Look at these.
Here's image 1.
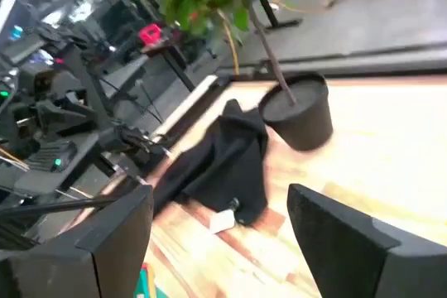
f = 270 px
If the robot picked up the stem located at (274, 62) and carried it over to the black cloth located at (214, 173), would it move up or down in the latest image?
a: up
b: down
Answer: b
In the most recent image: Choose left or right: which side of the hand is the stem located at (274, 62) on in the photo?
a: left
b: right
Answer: b
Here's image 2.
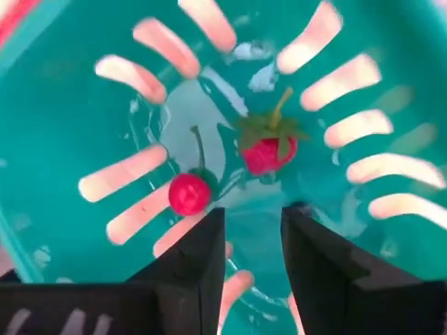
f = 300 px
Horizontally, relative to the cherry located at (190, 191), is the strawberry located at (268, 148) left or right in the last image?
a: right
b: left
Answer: a
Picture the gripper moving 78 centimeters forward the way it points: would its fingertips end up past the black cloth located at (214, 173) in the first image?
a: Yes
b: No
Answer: a
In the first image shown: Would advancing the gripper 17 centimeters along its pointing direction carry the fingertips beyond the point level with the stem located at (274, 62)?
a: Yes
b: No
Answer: b
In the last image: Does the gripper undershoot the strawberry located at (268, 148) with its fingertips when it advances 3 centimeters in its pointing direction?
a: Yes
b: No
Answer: a
